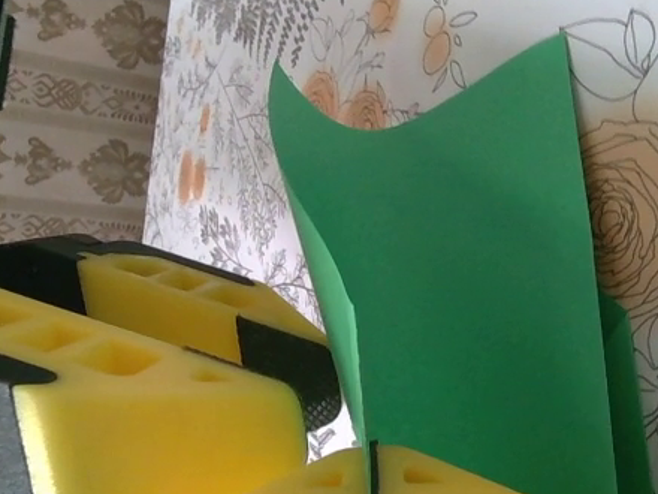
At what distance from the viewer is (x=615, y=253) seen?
0.108m

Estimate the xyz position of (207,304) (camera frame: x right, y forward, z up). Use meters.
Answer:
(-0.025, 0.122, -0.012)

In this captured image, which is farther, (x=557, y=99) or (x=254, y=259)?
(x=254, y=259)

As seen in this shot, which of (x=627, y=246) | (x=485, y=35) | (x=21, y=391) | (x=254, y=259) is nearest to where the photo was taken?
(x=21, y=391)

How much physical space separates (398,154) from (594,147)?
50 millimetres

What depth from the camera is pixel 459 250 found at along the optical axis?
126 mm

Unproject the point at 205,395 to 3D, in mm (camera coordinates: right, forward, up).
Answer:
(-18, 86, -22)

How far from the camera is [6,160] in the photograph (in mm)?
593

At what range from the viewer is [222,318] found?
12.0 cm

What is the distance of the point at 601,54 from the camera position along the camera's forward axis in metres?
0.114

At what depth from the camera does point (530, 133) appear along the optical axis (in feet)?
0.406

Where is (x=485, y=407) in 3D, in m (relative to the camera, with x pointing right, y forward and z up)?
(0.030, 0.111, -0.031)

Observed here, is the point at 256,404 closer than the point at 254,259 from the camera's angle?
Yes

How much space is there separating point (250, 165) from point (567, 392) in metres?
0.225

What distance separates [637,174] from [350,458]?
73 mm

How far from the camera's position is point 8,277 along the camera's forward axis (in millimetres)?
135

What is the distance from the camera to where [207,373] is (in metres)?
0.092

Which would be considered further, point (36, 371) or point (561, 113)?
point (561, 113)

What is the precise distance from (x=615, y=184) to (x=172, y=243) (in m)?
0.387

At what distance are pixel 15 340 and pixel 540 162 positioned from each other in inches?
4.00

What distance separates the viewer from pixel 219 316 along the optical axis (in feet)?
0.394

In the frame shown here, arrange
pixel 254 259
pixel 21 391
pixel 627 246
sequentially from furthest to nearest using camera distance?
pixel 254 259
pixel 627 246
pixel 21 391

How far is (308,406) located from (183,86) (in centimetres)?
39.1
